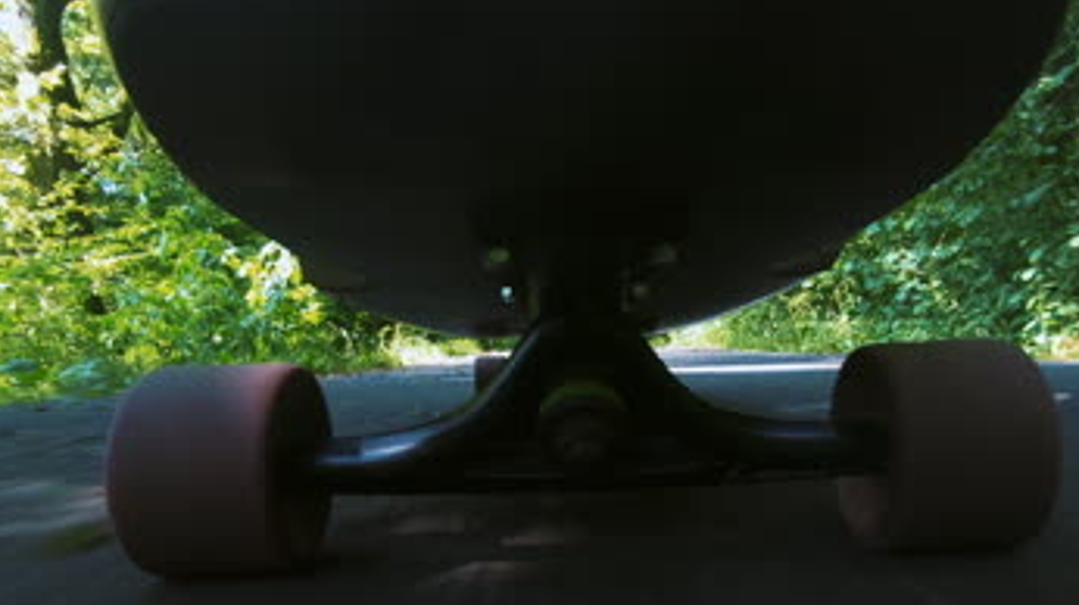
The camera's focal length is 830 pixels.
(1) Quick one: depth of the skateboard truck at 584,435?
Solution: 8.1 inches
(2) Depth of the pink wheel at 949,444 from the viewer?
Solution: 8.1 inches
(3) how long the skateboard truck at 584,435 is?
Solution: 9.5 inches
